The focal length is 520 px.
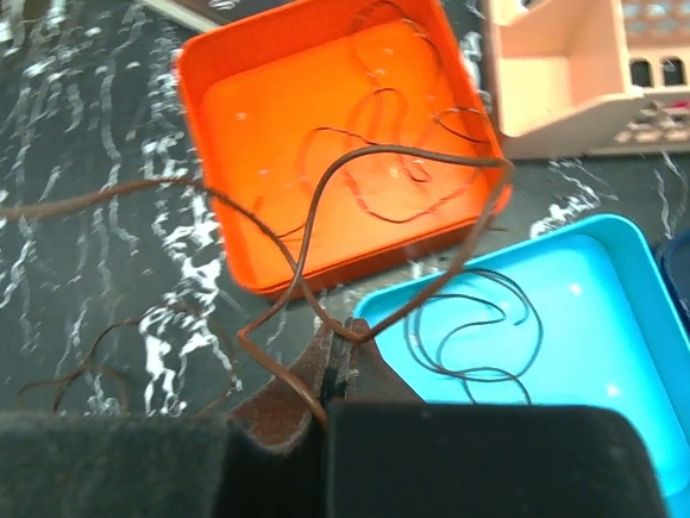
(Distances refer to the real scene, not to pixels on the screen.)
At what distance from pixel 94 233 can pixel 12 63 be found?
170mm

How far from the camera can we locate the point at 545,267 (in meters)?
0.356

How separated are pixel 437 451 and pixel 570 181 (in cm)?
37.9

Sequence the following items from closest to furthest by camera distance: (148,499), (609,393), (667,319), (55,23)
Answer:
(148,499) < (667,319) < (609,393) < (55,23)

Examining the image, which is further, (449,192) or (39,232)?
(39,232)

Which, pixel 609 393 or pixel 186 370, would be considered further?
pixel 186 370

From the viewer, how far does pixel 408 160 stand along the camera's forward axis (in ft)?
1.255

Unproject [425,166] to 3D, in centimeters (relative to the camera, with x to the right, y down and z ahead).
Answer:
(6.0, -6.8, 38.0)

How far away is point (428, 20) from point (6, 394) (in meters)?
0.412

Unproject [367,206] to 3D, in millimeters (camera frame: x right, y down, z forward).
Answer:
(17, -38, 379)

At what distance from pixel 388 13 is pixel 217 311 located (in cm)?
25.5

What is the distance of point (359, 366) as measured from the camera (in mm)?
103

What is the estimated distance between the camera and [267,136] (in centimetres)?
39.9

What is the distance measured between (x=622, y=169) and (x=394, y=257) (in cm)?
18.2

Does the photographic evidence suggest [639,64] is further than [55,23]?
No

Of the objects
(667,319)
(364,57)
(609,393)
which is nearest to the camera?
(667,319)

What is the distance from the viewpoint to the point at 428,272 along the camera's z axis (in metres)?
0.368

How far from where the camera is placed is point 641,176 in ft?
1.191

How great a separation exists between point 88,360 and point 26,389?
0.051m

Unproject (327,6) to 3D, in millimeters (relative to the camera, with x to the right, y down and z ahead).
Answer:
(-12, -176, 363)

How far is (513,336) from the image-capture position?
35.0 cm

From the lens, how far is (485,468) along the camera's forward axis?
0.031 meters

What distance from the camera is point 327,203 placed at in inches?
15.08
